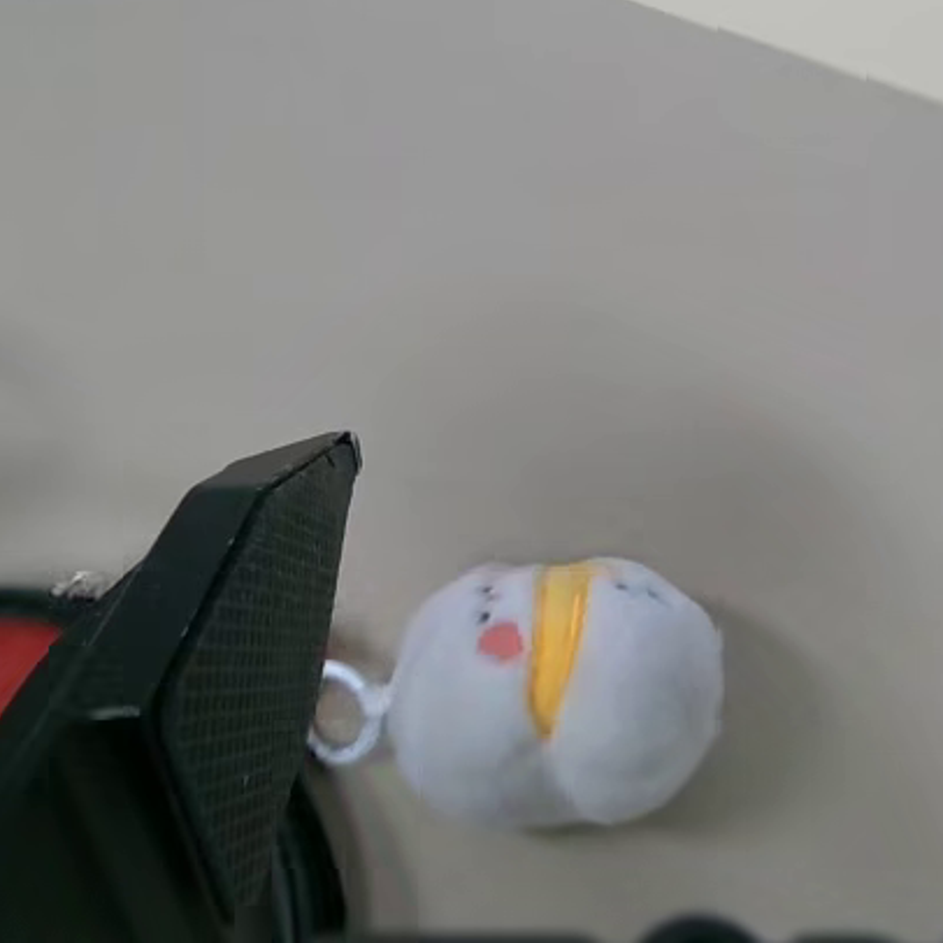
<question>Judging by the image, how wide do you think the small white ball keychain is in mm?</question>
<answer>Somewhere near 48 mm.</answer>
<question>Give the depth of the small white ball keychain relative to the camera. In mm, please.</question>
<answer>165 mm, roughly.</answer>
<question>Can u tell how long the small white ball keychain is
In mm, please.</question>
<answer>That's around 76 mm.</answer>
